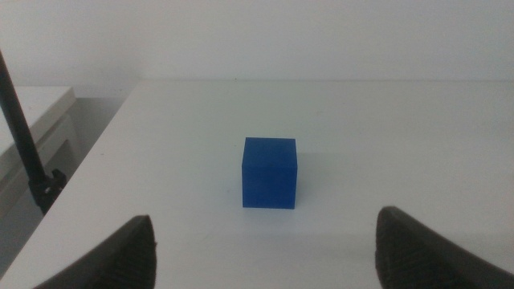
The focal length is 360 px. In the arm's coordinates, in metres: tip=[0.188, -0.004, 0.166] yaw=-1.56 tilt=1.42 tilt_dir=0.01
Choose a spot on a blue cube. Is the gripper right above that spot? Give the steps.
Blue cube: at (269, 172)
Spot straight below the gripper: below the image
Error right in the image ≈ 0.006 m
Error up in the image ≈ 0.182 m
Image right, in the arm's axes = (cos(yaw), sin(yaw)) = (cos(-1.56), sin(-1.56)) = (0.011, -1.000)
Image up, in the arm's axes = (-sin(yaw), cos(yaw)) = (1.000, 0.011)
Move = error right · image right + error up · image up = 0.006 · (0.011, -1.000) + 0.182 · (1.000, 0.011) = (0.182, -0.004) m
New position = tip + move = (0.188, -0.004) + (0.182, -0.004) = (0.370, -0.008) m
Distance to move = √(0.182² + (-0.004)²) = 0.182 m
Lined up (within 0.02 m)? 0.182 ≥ 0.02, so no
